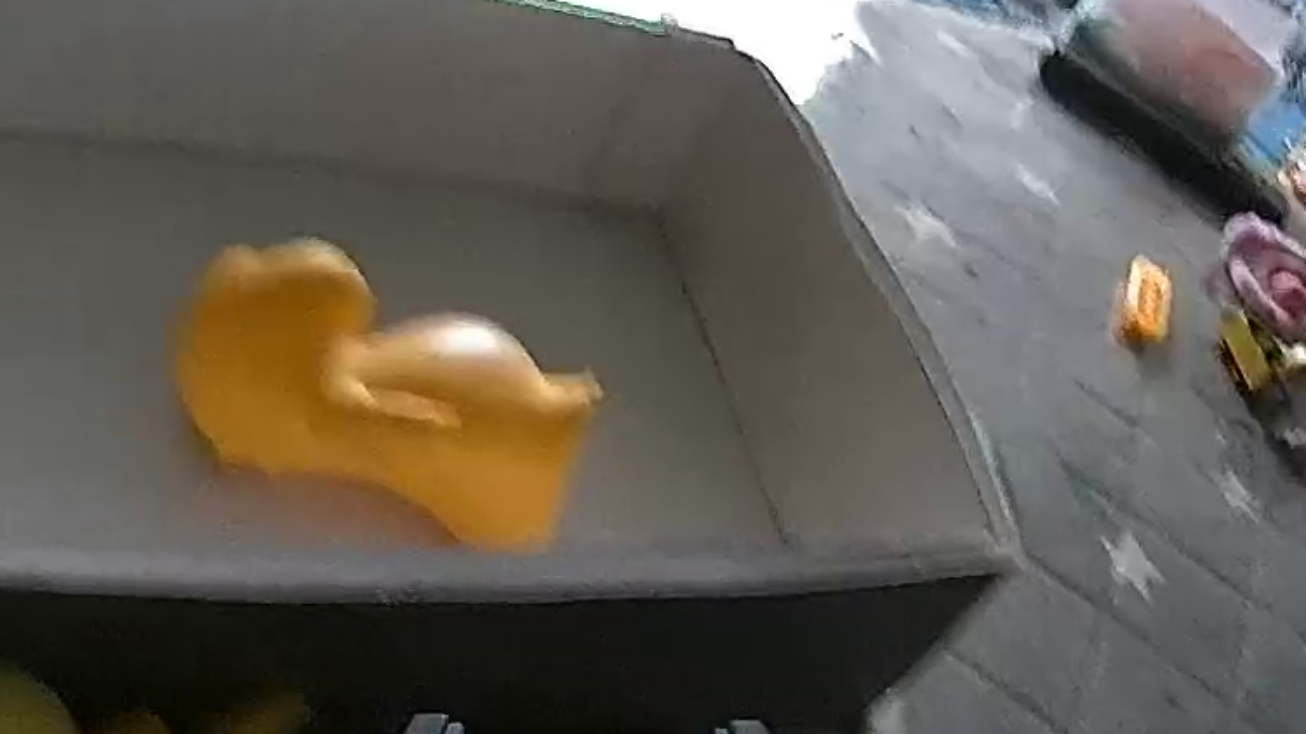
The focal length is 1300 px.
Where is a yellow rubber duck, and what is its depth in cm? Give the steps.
Pixel: (440, 409)
Endpoints: (181, 320), (576, 457)
Size in the image = √((576 - 181)² + (457 - 320)²) = 418 px
Actual size ≈ 9.1 cm
Distance from the camera = focal length × actual size / size in the image = 1300 × 9.1 / 418 = 28.3 cm
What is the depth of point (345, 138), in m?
0.36
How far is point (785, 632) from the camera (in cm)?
25.3
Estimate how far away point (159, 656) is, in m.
0.20
